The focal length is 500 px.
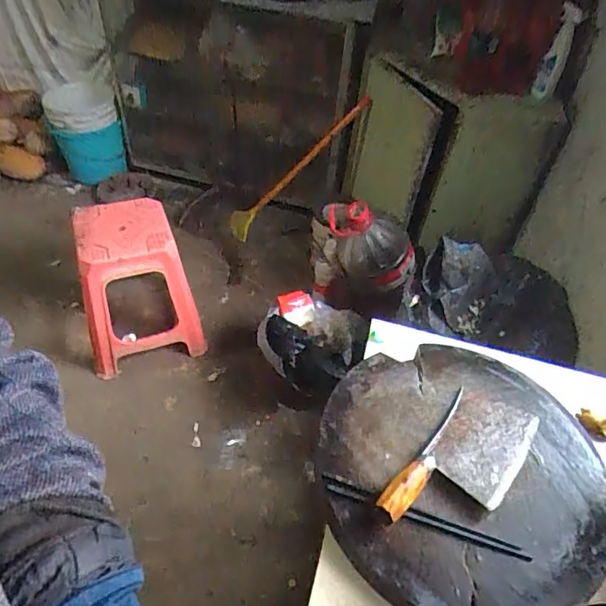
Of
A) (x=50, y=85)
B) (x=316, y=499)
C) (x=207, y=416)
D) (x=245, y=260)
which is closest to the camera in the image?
(x=316, y=499)

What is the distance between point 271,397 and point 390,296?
1.656 ft

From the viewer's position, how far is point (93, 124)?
2.353 m

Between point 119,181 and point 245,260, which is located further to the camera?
point 119,181

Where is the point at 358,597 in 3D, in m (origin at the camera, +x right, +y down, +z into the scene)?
(0.061, 0.326, 0.559)

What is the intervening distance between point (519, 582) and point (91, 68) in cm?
255.8

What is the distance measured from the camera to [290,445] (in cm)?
152.7

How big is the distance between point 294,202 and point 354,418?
1754 mm

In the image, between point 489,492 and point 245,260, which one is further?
point 245,260

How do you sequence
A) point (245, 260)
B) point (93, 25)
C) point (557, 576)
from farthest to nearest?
1. point (93, 25)
2. point (245, 260)
3. point (557, 576)

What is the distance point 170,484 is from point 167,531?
125mm

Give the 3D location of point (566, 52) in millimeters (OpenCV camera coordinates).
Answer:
(729, -691, 1394)

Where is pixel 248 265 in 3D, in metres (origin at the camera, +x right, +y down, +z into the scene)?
(-0.212, -0.148, 1.971)

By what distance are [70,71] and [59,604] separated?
2.715 metres

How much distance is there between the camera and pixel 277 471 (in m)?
1.475

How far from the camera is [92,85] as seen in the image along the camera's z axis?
2.348 metres

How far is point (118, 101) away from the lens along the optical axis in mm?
2290

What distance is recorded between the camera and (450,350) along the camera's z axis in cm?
76.2

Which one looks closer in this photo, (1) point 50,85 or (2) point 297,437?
(2) point 297,437

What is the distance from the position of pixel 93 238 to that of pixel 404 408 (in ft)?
3.896

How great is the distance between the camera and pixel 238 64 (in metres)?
1.730

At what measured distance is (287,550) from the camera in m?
1.359

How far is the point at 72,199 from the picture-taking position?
94.09 inches
